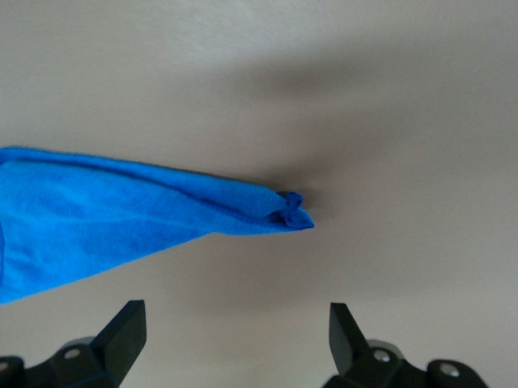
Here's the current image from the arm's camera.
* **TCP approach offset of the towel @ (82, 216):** 13.7 cm.
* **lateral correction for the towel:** Left.
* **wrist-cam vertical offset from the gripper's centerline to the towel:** Up by 2.4 cm.
